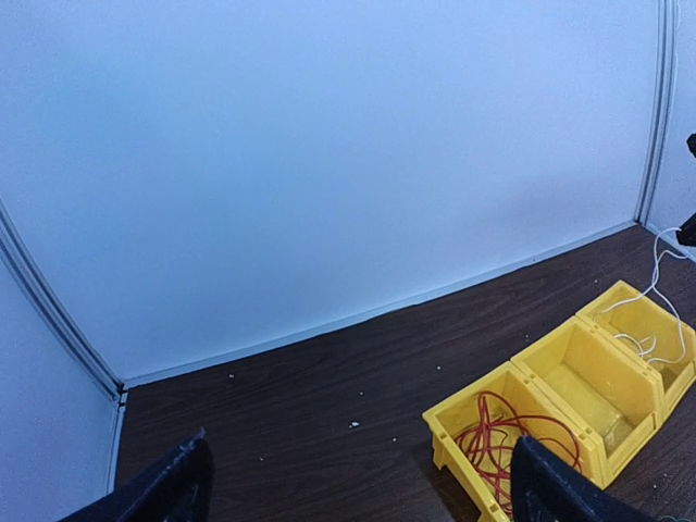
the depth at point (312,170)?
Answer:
464 mm.
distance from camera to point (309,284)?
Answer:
558 mm.
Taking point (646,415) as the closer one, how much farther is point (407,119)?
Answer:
142 mm.
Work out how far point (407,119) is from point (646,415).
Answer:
486 mm.
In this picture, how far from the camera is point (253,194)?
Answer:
459 mm.
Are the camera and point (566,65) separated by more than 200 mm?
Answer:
Yes.
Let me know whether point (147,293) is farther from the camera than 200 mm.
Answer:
Yes.
